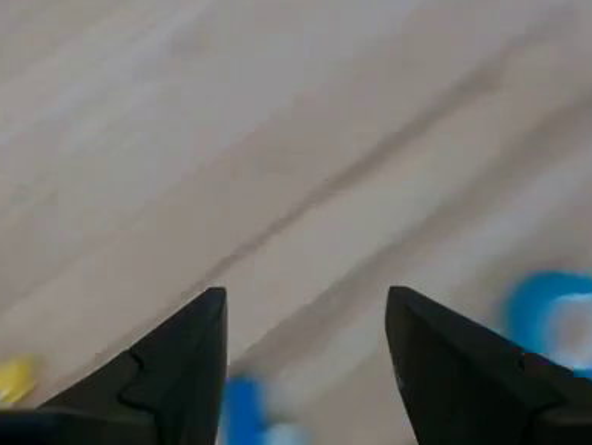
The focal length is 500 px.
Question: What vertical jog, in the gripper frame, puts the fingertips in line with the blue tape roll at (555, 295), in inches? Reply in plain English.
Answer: It's 3.0 inches down.

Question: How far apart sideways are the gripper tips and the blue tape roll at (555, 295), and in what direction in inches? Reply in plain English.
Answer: 6.0 inches to the right or so.

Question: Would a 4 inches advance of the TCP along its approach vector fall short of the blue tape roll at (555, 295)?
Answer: yes

